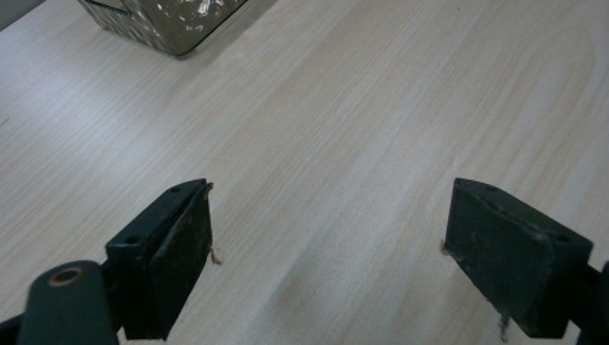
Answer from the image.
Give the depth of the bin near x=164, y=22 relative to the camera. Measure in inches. It's 8.4 in away.
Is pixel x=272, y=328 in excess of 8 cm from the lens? yep
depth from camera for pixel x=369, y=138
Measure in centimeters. Maybe 15.7 cm.
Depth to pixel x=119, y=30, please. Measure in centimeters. The camera is 27.4 cm from pixel x=119, y=30.
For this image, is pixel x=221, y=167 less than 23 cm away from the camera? yep
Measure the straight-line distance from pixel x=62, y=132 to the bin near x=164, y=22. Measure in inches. About 4.4 in, straight-line.
